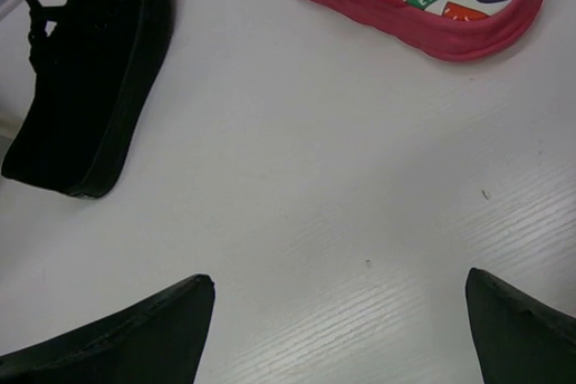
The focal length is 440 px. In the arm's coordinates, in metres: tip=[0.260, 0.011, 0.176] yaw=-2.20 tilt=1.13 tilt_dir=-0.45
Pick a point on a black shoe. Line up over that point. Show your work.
Black shoe: pixel (97, 63)
Spot straight below the gripper: (431, 302)
Gap right in the image ≈ -0.259 m
Gap up in the image ≈ 0.204 m
Image right, in the arm's axes = (cos(yaw), sin(yaw)) = (cos(-2.20), sin(-2.20)) = (-0.589, -0.808)
Image up, in the arm's axes = (-sin(yaw), cos(yaw)) = (0.808, -0.589)
Move = gap right × image right + gap up × image up = -0.259 × (-0.589, -0.808) + 0.204 × (0.808, -0.589) = (0.317, 0.089) m
New position = tip + move = (0.260, 0.011) + (0.317, 0.089) = (0.577, 0.100) m
Length of the move = √(0.317² + 0.089²) = 0.329 m
Already lined up (within 0.02 m)? 0.329 ≥ 0.02, so no
